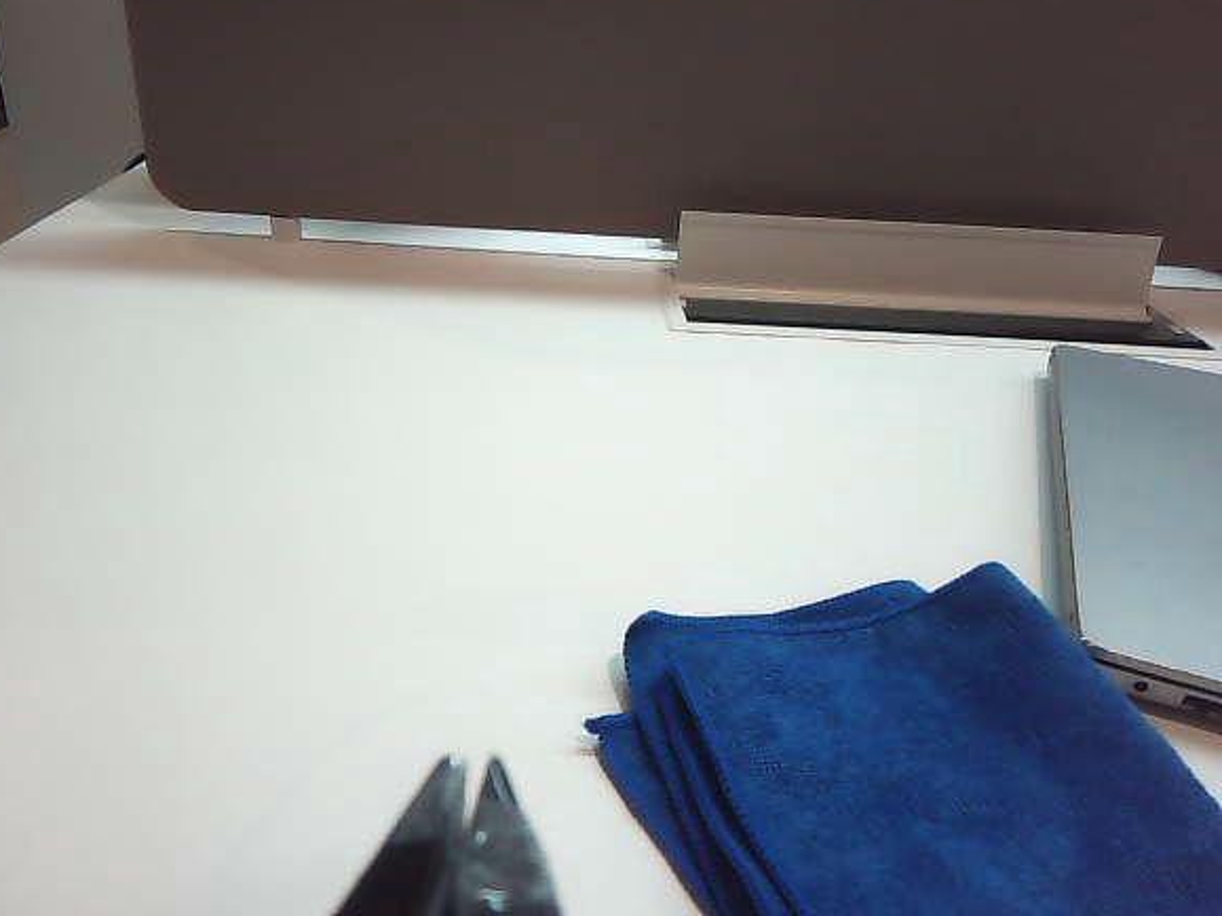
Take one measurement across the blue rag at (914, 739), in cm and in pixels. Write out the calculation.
True span ≈ 17.3 cm
Edges: (600, 739), (1163, 739)
Span in the image = 1163 - 600 = 563 px
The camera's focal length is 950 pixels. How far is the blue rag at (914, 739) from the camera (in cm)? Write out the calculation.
Distance from the camera = focal length × true span / span in the image = 950 × 17.3 / 563 = 29.2 cm
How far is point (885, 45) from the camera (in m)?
0.693
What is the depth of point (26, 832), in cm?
27.5
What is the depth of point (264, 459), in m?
0.469
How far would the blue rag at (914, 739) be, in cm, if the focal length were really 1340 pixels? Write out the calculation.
Distance from the camera = focal length × true span / span in the image = 1340 × 17.3 / 563 = 41.2 cm
